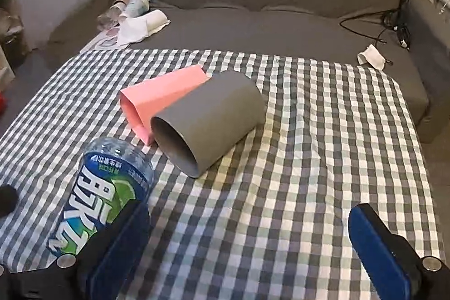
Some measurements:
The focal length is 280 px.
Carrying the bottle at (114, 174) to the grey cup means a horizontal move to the right in the frame.
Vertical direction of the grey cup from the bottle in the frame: up
